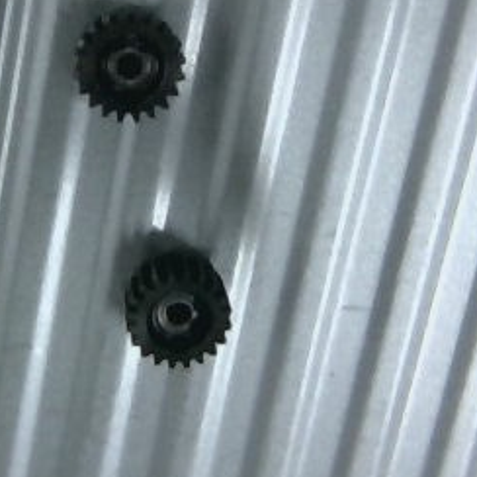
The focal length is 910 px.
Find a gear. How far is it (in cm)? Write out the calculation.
Pixel: (176, 292)
Edge pixels: (156, 258), (197, 362)
Apparent size = √((197 - 156)² + (362 - 258)²) = 112 px
Real size ≈ 2.2 cm
Depth = focal length · real size / apparent size = 910 · 2.2 / 112 = 17.9 cm
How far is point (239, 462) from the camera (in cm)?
20.4
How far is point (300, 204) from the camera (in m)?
0.19
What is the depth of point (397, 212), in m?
0.19
